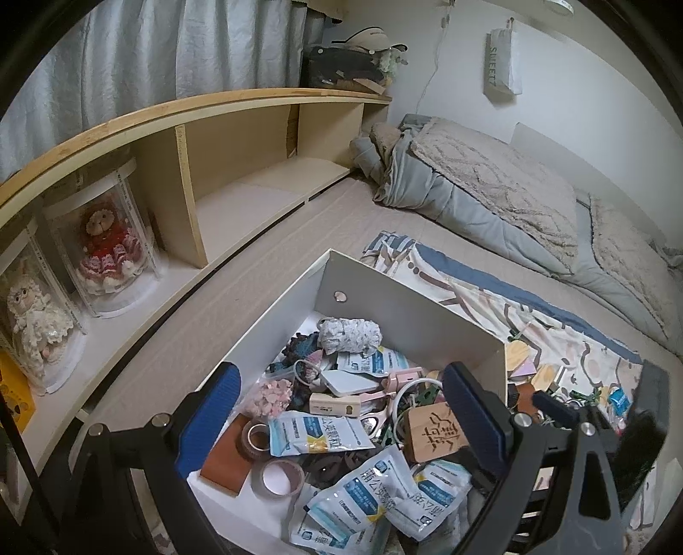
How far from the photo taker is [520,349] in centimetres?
37.6

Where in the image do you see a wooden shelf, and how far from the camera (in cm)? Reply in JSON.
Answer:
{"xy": [239, 149], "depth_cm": 65.9}

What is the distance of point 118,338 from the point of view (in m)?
0.284

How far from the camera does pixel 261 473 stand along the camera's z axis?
0.654ft

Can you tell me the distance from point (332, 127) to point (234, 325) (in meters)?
0.780

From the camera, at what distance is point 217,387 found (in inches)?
3.45

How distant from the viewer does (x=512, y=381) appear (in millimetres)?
367

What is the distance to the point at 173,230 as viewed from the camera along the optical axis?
37.6 centimetres

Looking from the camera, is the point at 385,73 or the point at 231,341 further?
the point at 385,73

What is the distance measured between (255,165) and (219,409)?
2.781 feet

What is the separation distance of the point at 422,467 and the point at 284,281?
36.0 centimetres

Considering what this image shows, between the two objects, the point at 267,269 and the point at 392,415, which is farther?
the point at 267,269

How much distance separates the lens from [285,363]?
0.304 m

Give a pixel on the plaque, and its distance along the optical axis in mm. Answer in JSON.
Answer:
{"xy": [433, 433], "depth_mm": 241}

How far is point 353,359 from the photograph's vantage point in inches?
13.04

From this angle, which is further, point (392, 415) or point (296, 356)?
point (296, 356)

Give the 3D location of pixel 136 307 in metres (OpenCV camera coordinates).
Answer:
(-0.326, 0.024, 0.328)

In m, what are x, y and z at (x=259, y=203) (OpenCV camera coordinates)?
(-0.198, -0.221, 0.603)

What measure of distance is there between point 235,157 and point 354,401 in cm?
72.4
